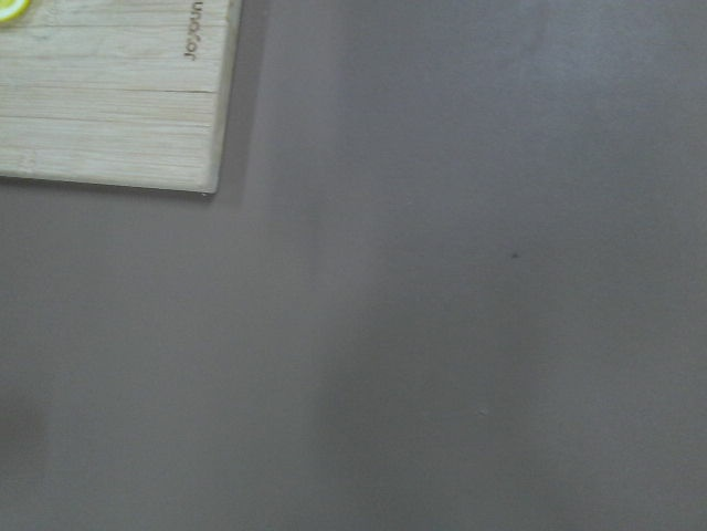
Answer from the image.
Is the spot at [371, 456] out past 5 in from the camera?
Yes.
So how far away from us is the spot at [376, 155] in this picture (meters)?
0.328 m.
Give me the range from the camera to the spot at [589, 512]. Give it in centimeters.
28.9 cm.
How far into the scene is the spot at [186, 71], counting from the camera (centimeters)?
34.3 cm.
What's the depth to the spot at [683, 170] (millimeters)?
286 mm.
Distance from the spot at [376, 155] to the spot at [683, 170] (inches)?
6.9 in.
